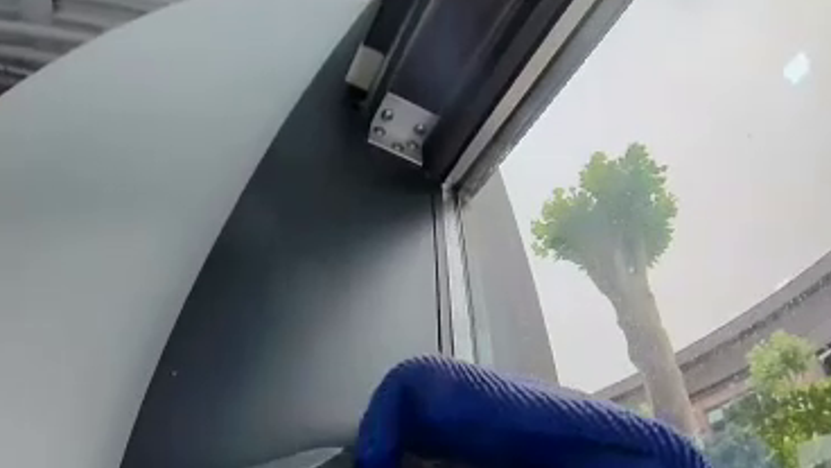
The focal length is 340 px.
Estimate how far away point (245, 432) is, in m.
0.107
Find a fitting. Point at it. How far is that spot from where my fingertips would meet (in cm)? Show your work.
Where the fingertips would meet: pixel (367, 439), depth ≈ 10.7 cm
Fitting: pixel (398, 130), depth ≈ 23.9 cm
Forward = object depth - fingertip depth = 23.9 - 10.7 = 13.2 cm
Right of the fingertips ≈ 1.4 cm
Down from the fingertips ≈ -16.4 cm
Total distance = √(forward² + right² + down²) = √(13.2² + 1.4² + (-16.4)²) = 21.1 cm
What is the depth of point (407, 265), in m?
0.183
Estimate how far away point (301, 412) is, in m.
0.118
